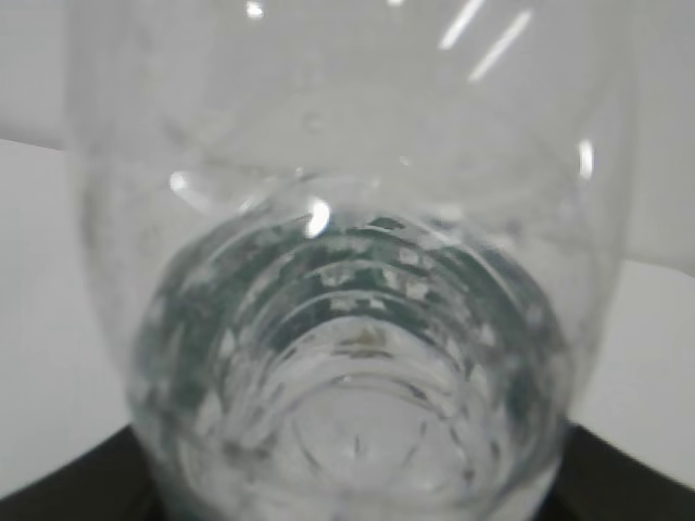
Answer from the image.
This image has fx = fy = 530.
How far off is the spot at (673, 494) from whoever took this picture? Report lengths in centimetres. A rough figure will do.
6 centimetres.
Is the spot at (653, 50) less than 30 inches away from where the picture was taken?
Yes.
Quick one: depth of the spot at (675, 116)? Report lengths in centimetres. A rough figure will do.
43 centimetres.
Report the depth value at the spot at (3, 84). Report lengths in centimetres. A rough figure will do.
54 centimetres.
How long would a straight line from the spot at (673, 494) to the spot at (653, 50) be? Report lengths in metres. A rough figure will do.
0.42 metres.
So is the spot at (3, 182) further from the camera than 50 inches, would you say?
No.
